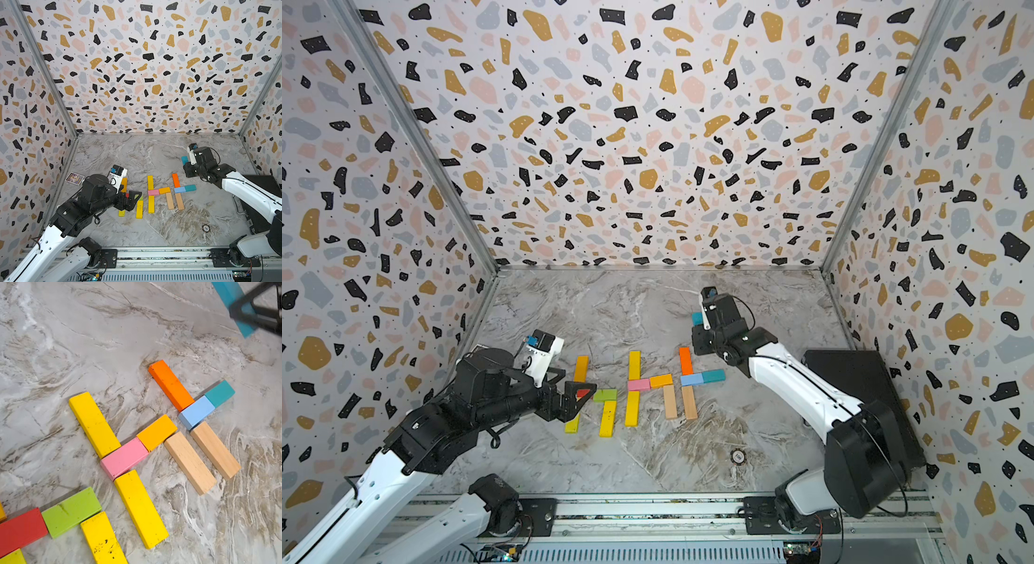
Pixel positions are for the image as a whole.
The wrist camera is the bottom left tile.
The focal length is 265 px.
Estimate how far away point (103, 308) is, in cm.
47.5
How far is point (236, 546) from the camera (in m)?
0.368
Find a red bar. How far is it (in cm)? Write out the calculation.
Position in the image: (12, 534)
Opposite edges: (4, 521), (18, 548)
Size in the image = √((18 - 4)² + (548 - 521)²) = 30 px
Physical size ≈ 3.1 cm
Depth = focal length × physical size / size in the image = 265 × 3.1 / 30 = 27.4 cm
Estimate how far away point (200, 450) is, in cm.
41.8
